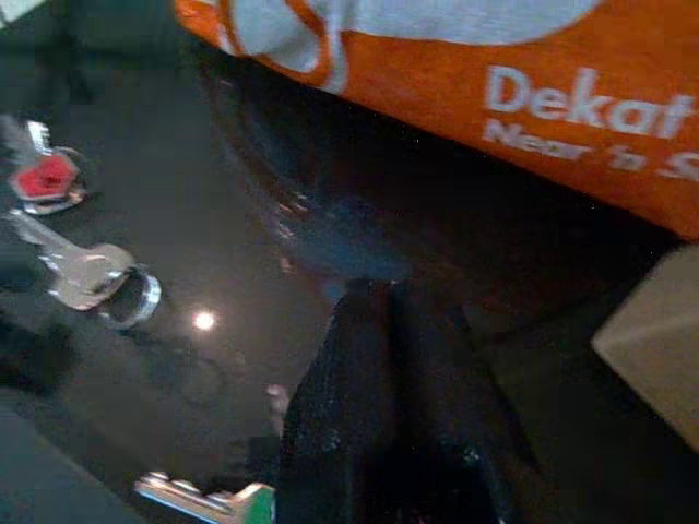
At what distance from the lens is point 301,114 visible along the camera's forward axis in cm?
20.7

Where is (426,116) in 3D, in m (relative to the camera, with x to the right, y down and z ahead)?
(0.029, -0.052, 0.164)

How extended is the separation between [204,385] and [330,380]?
0.104 metres

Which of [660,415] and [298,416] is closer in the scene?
[298,416]

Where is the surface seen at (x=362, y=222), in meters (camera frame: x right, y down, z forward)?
(0.006, -0.015, 0.187)

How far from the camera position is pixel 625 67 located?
11.5cm

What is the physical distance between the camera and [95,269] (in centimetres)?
16.5

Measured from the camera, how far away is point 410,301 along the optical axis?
8.2 centimetres

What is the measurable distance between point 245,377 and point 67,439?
0.061 metres

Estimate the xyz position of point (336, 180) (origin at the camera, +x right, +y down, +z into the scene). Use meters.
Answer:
(-0.005, -0.033, 0.194)

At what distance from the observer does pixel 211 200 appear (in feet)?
0.610

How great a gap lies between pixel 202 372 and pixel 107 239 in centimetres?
6.7

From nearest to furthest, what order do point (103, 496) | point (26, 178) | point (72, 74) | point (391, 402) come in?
point (391, 402) → point (103, 496) → point (26, 178) → point (72, 74)

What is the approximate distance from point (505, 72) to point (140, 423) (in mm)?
164

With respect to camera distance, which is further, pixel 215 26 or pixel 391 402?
pixel 215 26

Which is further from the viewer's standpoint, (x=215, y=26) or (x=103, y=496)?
(x=215, y=26)

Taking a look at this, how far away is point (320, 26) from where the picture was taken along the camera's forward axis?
153mm

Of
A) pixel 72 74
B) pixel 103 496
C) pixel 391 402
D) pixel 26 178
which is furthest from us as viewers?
pixel 72 74

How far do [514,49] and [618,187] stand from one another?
0.064 meters

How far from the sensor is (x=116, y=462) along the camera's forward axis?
5.70 inches

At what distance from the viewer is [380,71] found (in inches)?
6.14

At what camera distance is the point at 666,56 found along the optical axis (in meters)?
0.109

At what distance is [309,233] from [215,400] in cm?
7.3
